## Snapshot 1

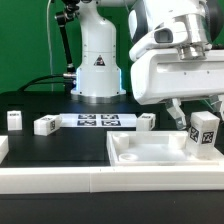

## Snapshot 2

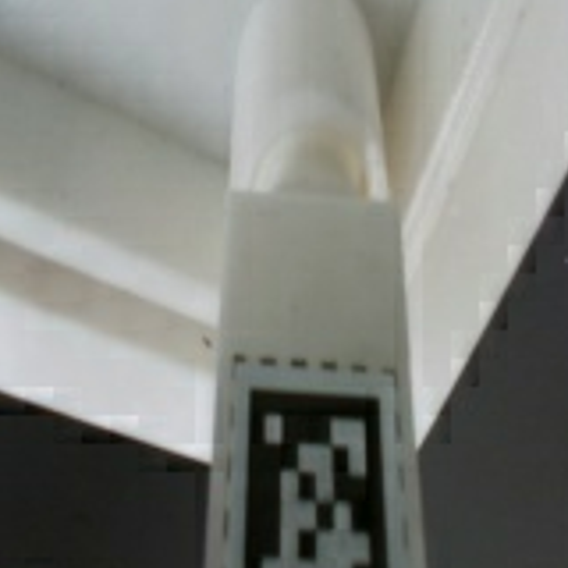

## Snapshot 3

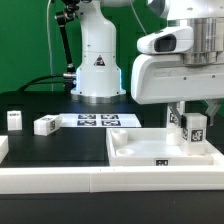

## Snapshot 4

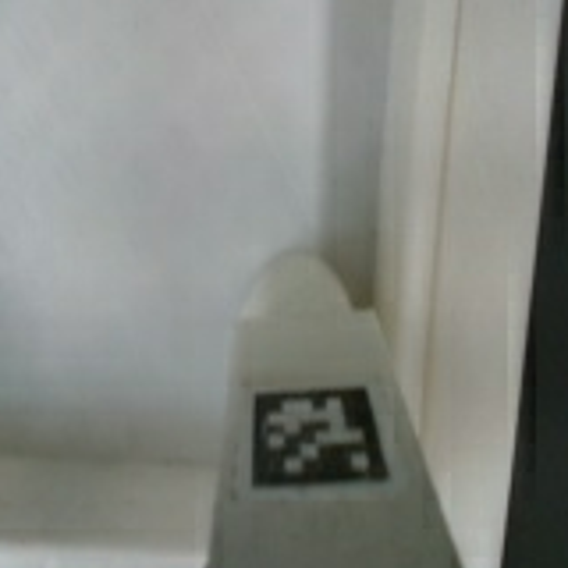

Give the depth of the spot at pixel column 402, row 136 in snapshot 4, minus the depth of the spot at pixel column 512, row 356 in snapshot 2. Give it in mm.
-53mm
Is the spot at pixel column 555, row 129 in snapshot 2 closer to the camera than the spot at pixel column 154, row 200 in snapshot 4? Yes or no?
Yes
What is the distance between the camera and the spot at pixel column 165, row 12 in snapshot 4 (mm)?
133mm
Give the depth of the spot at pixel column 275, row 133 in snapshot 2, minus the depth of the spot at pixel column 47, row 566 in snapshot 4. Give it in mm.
-28mm
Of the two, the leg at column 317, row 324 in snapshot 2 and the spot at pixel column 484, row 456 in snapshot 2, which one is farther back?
The spot at pixel column 484, row 456 in snapshot 2
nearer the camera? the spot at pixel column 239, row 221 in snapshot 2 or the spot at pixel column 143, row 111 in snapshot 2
The spot at pixel column 239, row 221 in snapshot 2
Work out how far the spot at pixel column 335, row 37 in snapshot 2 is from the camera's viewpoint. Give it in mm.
116mm
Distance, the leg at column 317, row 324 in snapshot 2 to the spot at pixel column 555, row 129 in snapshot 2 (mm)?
54mm
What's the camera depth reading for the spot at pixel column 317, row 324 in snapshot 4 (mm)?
105mm
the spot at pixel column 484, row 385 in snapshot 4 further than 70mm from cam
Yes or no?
Yes
